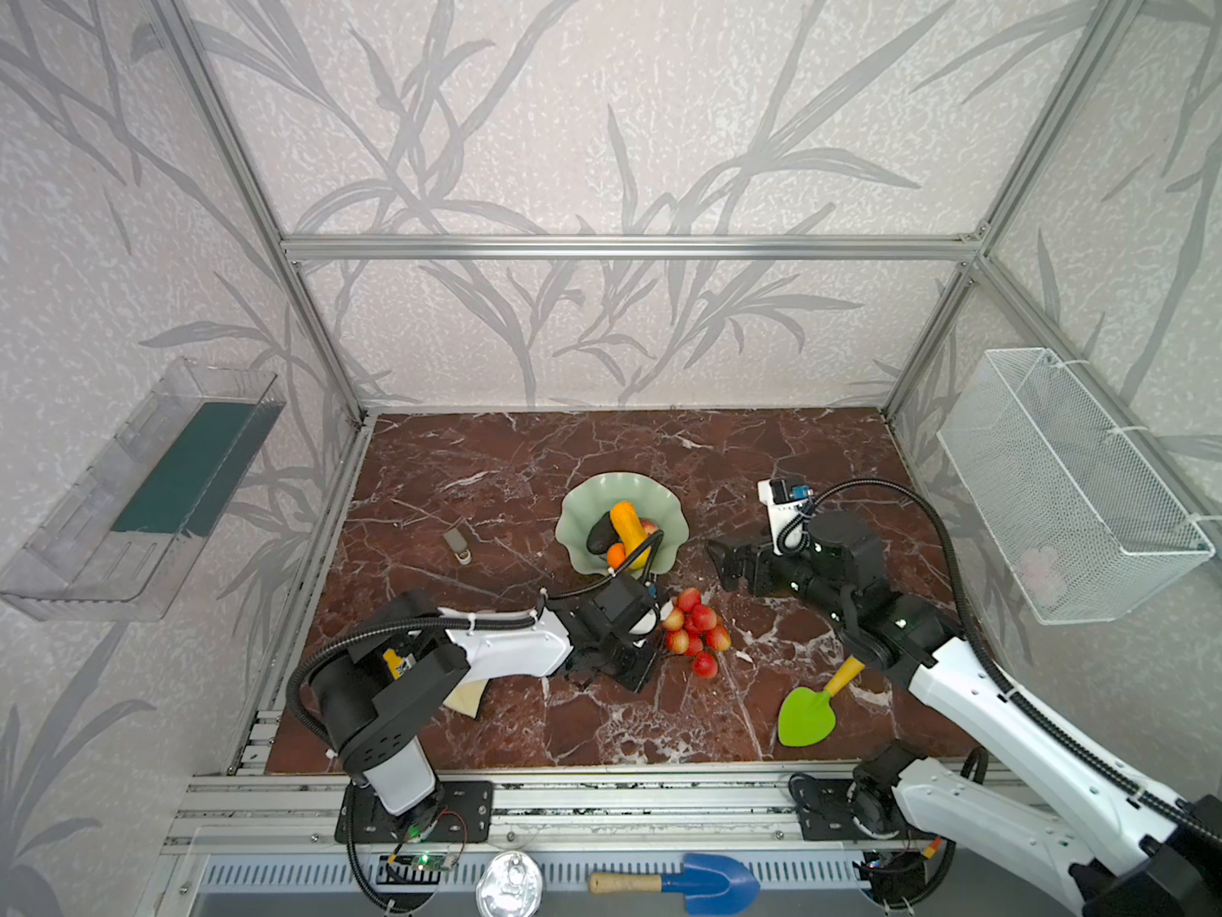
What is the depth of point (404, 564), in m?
1.001
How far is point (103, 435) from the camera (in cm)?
64.7
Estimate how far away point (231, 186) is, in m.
0.854
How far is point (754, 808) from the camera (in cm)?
77.2
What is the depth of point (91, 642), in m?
0.634
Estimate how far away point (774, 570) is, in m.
0.679
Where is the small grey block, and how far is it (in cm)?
(457, 543), 98.6 cm
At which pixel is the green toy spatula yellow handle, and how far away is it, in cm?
(806, 717), 83.4 cm
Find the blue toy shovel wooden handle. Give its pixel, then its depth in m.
(713, 885), 0.706 m
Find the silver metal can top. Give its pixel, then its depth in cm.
(506, 882), 66.1 cm
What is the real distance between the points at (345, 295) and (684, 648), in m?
0.868
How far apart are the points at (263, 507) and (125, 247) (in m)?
0.438
